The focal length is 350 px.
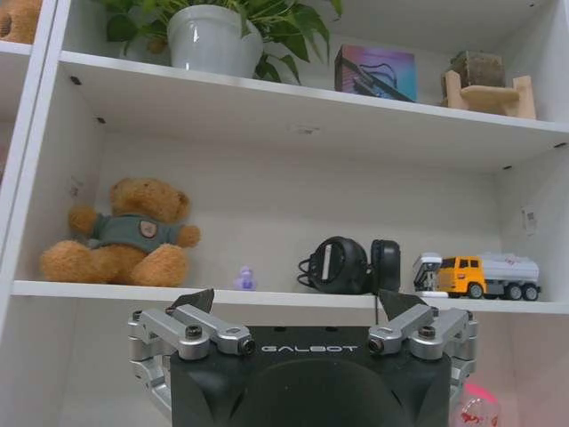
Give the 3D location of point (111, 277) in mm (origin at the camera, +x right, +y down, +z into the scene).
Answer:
(-269, 99, 553)

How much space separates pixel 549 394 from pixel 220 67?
3.000ft

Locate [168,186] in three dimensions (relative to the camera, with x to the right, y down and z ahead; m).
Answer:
(-0.218, -0.058, 0.679)

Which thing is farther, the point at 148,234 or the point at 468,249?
the point at 468,249

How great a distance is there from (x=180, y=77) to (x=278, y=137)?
252 millimetres

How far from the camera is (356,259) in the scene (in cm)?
55.7

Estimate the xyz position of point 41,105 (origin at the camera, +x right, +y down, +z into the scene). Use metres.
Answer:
(-0.348, -0.162, 0.502)

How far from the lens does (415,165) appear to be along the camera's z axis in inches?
34.21

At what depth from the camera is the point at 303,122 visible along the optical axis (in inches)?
26.53

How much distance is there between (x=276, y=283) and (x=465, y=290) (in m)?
0.38

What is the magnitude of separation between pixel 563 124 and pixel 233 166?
677 millimetres

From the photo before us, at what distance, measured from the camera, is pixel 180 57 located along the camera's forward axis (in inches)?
23.67

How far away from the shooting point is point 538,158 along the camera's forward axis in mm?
786

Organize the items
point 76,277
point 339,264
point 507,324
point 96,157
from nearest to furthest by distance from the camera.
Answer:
point 76,277 < point 339,264 < point 96,157 < point 507,324

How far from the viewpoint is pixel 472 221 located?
2.854 feet

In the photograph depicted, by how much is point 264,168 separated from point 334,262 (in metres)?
0.32

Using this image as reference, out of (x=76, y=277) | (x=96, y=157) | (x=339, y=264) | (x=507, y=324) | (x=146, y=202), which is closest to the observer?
(x=76, y=277)

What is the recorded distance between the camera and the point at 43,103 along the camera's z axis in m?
0.50

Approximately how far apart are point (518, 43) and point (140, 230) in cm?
99.4

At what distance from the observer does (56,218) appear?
555 millimetres

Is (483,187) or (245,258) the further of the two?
(483,187)

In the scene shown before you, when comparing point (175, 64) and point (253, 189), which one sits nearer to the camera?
point (175, 64)

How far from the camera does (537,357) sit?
0.75m
